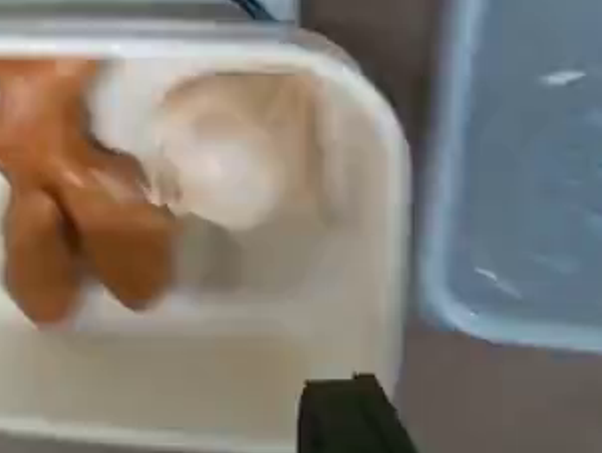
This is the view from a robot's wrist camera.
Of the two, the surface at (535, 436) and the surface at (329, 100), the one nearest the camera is the surface at (329, 100).
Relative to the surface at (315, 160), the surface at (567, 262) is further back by 7.3 cm.
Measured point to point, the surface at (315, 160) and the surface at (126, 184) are 6.0 cm apart.
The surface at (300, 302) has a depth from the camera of 25.4 cm.
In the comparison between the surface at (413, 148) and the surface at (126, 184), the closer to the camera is the surface at (126, 184).
